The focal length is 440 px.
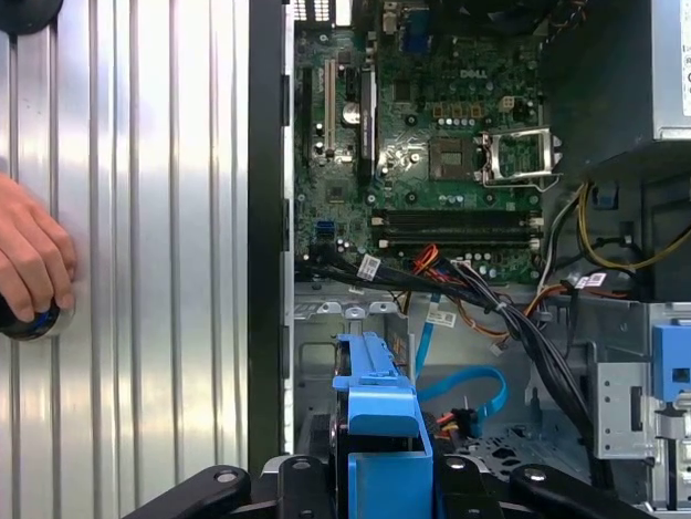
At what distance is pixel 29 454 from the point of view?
0.418m

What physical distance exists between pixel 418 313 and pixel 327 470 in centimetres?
32.9

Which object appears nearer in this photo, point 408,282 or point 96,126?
point 408,282

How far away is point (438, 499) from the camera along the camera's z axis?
0.327 feet

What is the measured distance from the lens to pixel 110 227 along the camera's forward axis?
0.429 meters

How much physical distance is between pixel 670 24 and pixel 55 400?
0.594 metres

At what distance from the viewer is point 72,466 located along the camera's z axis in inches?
16.52

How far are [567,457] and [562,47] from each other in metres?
0.363

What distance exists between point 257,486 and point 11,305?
358 millimetres

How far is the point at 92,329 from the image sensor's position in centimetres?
42.6

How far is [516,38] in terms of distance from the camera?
0.429m

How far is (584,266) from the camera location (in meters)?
0.427

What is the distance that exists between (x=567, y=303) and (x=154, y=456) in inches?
16.11

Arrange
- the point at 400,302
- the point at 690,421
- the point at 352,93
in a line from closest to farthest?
the point at 690,421, the point at 400,302, the point at 352,93

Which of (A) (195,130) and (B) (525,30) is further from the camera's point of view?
(A) (195,130)

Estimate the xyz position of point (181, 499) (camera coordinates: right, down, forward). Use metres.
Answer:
(-0.036, 0.053, 0.095)

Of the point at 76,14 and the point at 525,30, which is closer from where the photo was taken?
the point at 525,30

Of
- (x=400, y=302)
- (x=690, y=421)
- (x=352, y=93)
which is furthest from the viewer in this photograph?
(x=352, y=93)

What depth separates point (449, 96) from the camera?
0.424 metres

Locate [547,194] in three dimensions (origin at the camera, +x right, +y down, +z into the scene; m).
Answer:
(0.200, -0.064, 0.435)

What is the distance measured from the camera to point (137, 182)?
0.431 m

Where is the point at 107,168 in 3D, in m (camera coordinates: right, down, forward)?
(-0.235, -0.090, 0.430)

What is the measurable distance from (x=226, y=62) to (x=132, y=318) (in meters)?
0.271
